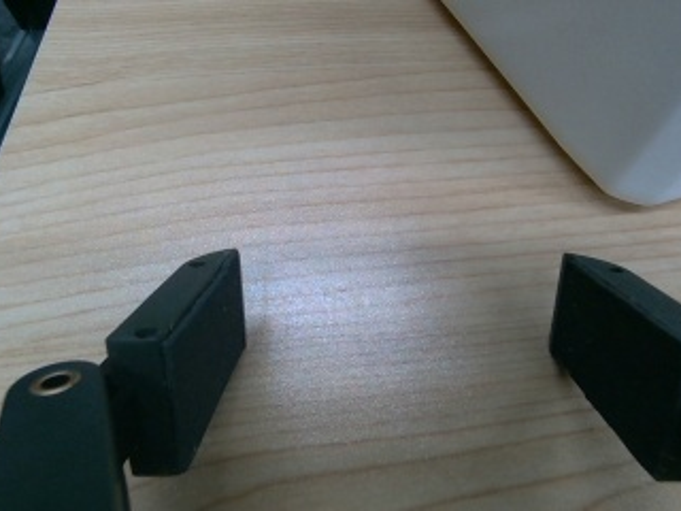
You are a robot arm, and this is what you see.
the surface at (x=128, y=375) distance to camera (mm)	63
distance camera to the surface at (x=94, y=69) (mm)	153
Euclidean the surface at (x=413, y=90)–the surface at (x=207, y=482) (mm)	123
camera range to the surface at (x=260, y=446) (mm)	98
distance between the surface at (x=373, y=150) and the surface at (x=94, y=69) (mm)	97
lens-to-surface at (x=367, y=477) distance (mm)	95
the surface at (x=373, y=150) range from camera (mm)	135
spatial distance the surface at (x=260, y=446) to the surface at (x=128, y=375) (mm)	44
